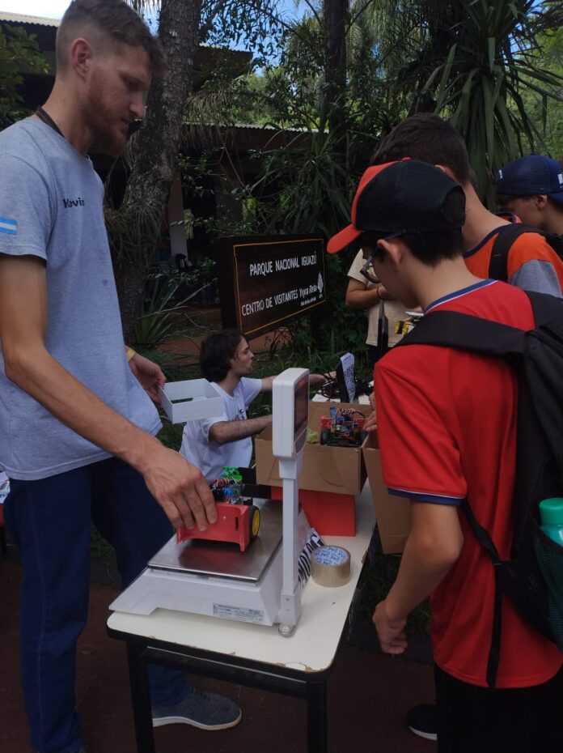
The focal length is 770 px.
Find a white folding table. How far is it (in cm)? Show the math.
Position in the image: (251, 644)
Edge pixels: (132, 682), (348, 612)
Apparent size = √((348 − 132)² + (682 − 612)²) = 227 px
Physical size ≈ 43.3 cm
Distance from the camera = focal length × physical size / apparent size = 770 × 43.3 / 227 = 146.9 cm
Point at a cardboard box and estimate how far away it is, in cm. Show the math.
Position in the image: (386, 504)
Edge pixels: (368, 437), (400, 550)
Apparent size = √((400 − 368)² + (550 − 437)²) = 117 px
Physical size ≈ 25.5 cm
Distance from the camera = focal length × physical size / apparent size = 770 × 25.5 / 117 = 167.8 cm
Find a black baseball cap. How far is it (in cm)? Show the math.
Position in the image: (401, 202)
Edge pixels: (328, 241), (461, 188)
Apparent size = √((461 − 328)² + (241 − 188)²) = 143 px
Physical size ≈ 24.4 cm
Distance from the camera = focal length × physical size / apparent size = 770 × 24.4 / 143 = 131.4 cm
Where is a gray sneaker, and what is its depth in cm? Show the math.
Position in the image: (199, 712)
Edge pixels: (152, 712), (241, 711)
Apparent size = √((241 − 152)² + (712 − 711)²) = 89 px
Physical size ≈ 23.7 cm
Distance from the camera = focal length × physical size / apparent size = 770 × 23.7 / 89 = 205.0 cm
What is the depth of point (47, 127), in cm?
162.2
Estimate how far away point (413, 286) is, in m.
1.354
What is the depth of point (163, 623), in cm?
151.1
